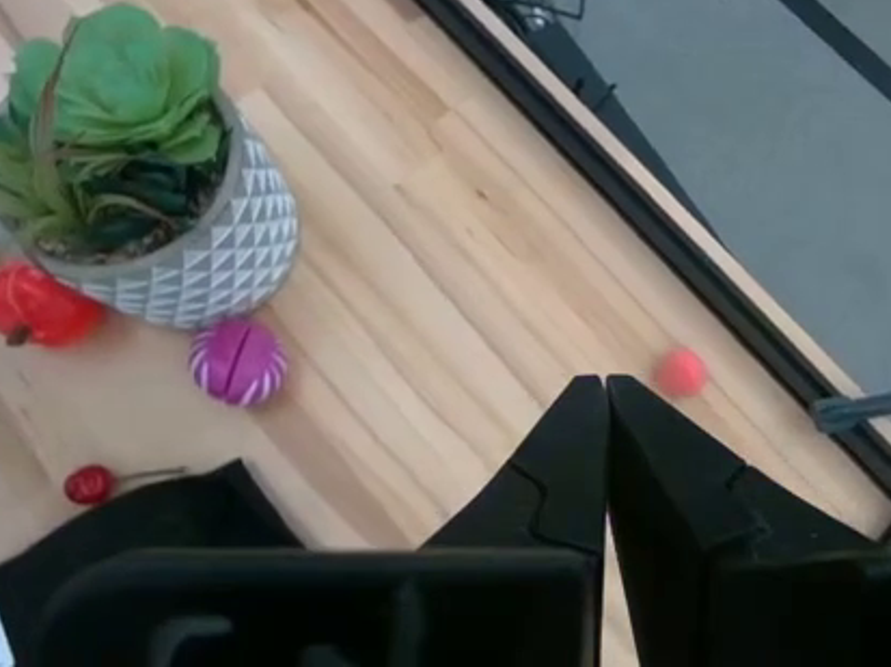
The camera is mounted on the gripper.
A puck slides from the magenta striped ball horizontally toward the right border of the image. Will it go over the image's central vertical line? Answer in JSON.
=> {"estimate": "yes"}
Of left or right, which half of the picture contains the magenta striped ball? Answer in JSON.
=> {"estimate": "left"}
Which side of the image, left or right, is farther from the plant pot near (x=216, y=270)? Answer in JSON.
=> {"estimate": "right"}
